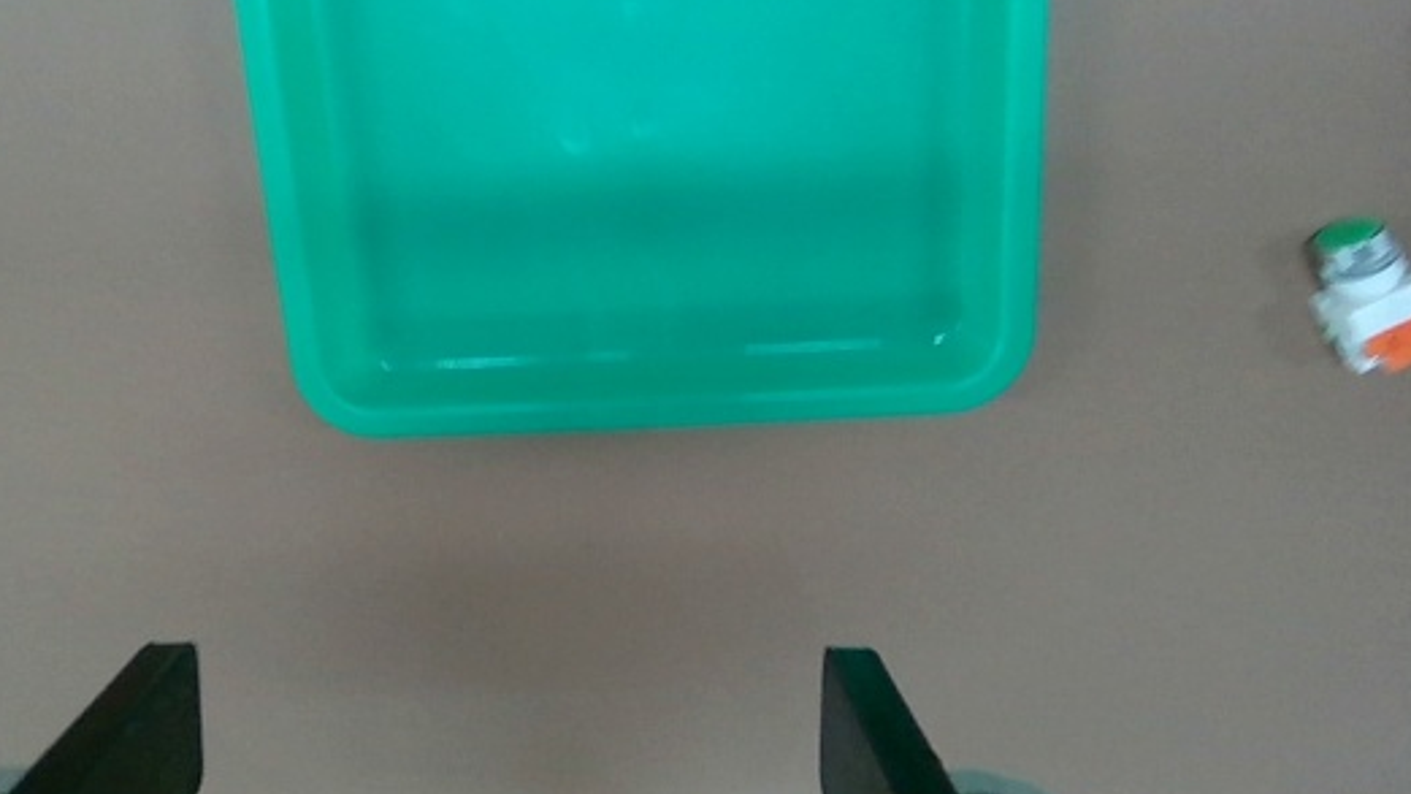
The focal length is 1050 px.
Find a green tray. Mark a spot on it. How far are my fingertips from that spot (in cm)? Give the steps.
Where the fingertips would meet: pixel (514, 669), depth ≈ 16.4 cm
Green tray: pixel (643, 96), depth ≈ 46.6 cm
Forward = object depth − fingertip depth = 46.6 − 16.4 = 30.2 cm
Right of the fingertips ≈ 3.8 cm
Down from the fingertips ≈ -14.0 cm
Straight-line distance = √(forward² + right² + down²) = √(30.2² + 3.8² + (-14.0)²) = 33.5 cm
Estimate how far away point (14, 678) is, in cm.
56.7
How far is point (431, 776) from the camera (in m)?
0.566
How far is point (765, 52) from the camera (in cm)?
45.8
